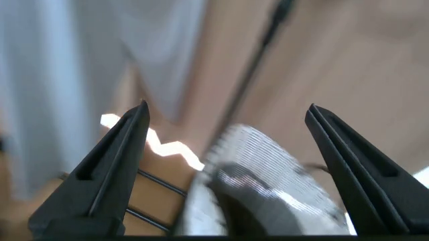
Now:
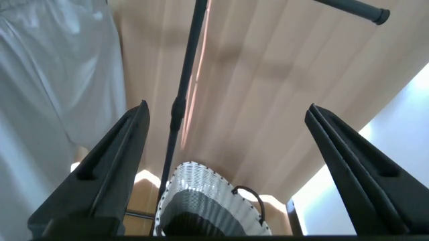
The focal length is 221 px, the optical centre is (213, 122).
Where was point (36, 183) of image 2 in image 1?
[68, 80]
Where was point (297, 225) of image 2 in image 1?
out of view
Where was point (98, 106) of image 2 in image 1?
[162, 16]
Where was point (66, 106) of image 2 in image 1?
out of view
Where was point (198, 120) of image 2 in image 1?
[262, 87]
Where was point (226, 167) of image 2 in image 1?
hidden
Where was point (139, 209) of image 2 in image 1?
[167, 179]
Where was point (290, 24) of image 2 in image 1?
out of view
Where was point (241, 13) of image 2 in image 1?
out of view
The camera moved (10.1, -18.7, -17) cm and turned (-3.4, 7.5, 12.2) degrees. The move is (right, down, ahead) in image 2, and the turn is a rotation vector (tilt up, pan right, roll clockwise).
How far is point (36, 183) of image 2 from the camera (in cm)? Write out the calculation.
In image 1: (68, 80)
Lens distortion: small
With the camera's turn undone = (68, 80) rotated by (3.4, -7.5, -12.2) degrees = (13, 100)
Disparity in y = 100 - 183 = -83 px
Pixels from centre = 100 - 122 = -22 px
Depth = (focal length * move down - pixels from centre * move ahead) / disparity = (221 * (-18.7) - (-22) * (-17)) / (-83) = (-4132.7 - 374) / (-83) = -4506.7 / (-83) = 54.3 cm
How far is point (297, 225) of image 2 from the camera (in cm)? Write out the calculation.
In image 1: out of view, so can't triangulate
Depth ~ 115.2 cm
